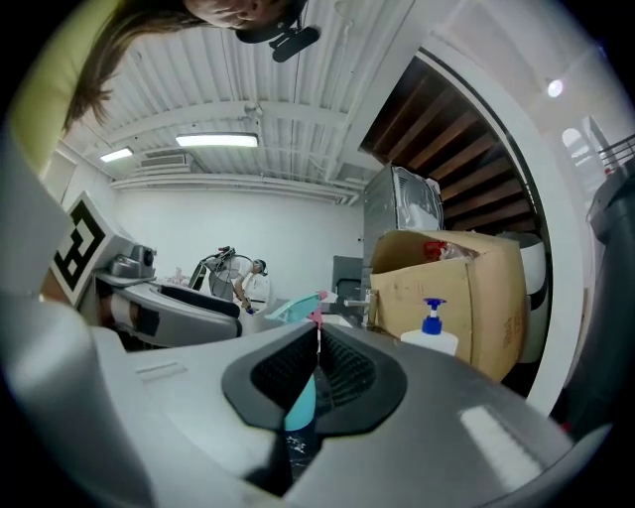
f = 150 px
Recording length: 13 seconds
Please determine how far apart the point at <417, 255> and the pump bottle at <431, 333> are. Tell me briefly.
Just about 72.7 cm.
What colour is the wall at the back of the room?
White
Hey, which is nearer the camera, the point at <417, 255> or the point at <372, 306>? Tell me briefly.
I'd say the point at <372, 306>.
does the point at <280, 294> exceed 160 cm in distance from the camera
yes
How far is the pump bottle at <431, 333> from where the picture was taken? Tell me briefly.
Looks like 17.5 cm.
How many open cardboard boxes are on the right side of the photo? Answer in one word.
One
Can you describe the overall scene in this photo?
A wide, round camera view shows a white-walled room with a ribbed ceiling and strip lights, with dark gripper fingers in the foreground. An open cardboard box stands on the right, and a person dressed in white is in the background near some equipment. Part of another person's head and hair is visible at the top left.
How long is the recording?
13 seconds
